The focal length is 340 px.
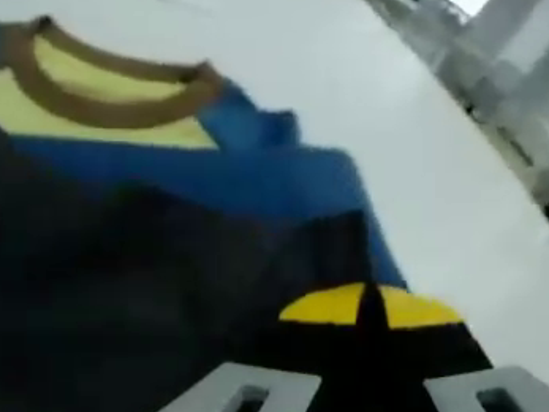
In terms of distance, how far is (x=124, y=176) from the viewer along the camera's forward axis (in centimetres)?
13.6

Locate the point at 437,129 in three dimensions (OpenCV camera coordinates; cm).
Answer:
(19.5, -9.1, 36.3)

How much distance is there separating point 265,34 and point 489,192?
294 mm

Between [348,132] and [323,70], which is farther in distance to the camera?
[323,70]

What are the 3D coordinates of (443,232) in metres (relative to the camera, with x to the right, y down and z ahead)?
(0.119, 0.022, 0.220)

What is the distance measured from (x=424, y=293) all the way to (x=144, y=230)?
14.5 centimetres

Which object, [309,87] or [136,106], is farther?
[309,87]

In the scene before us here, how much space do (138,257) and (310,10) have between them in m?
0.475

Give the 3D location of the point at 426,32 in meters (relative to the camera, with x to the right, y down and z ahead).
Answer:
(0.918, -1.083, 1.742)

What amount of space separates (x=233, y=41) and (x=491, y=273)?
0.925ft

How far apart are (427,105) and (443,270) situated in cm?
29.7

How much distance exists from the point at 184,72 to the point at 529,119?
15.902ft

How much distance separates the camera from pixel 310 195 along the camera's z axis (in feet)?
0.583

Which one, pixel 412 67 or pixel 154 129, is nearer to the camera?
pixel 154 129

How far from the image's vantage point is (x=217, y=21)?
279mm

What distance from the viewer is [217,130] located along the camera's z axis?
179mm

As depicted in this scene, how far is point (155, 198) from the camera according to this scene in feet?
0.441

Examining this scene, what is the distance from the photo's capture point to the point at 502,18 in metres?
2.784

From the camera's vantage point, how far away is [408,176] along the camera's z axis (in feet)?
0.824

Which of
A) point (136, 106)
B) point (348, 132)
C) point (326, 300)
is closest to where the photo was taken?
point (326, 300)

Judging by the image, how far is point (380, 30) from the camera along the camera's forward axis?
2.006 feet

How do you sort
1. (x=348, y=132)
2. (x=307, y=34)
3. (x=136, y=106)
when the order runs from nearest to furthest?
(x=136, y=106) → (x=348, y=132) → (x=307, y=34)

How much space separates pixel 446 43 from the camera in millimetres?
1842
